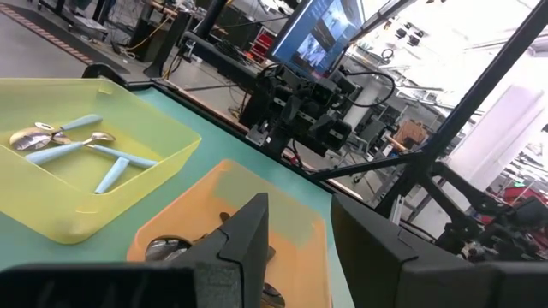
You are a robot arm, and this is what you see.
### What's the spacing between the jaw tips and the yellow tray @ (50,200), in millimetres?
252 mm

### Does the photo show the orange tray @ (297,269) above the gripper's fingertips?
no

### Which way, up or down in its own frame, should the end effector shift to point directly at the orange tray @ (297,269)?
down

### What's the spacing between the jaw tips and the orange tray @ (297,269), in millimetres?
329 mm

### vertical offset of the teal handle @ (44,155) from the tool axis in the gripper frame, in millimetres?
down: 54 mm

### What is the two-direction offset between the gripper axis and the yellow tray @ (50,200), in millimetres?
left: 212 mm and down: 65 mm

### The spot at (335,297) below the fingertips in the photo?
yes

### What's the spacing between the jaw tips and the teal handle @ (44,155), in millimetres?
358 mm

